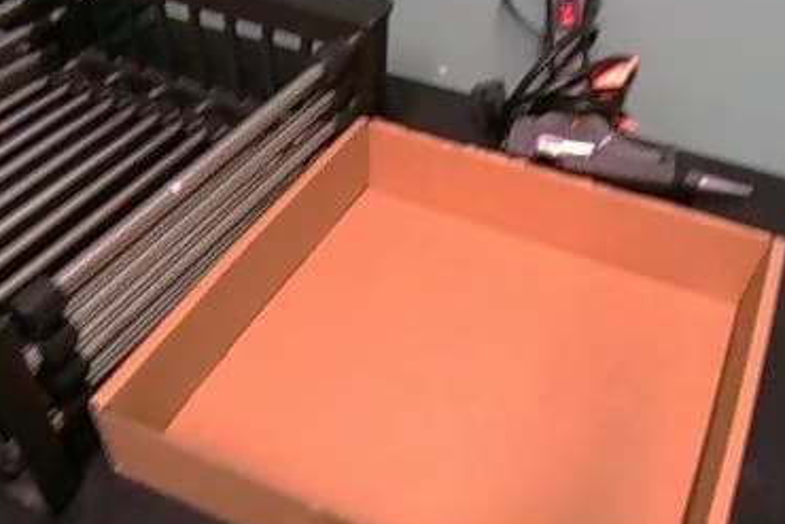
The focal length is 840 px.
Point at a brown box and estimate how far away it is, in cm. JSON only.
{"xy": [467, 372], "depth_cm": 34.3}
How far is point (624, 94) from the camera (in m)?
0.424
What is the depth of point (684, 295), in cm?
38.0
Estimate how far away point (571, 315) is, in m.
0.369
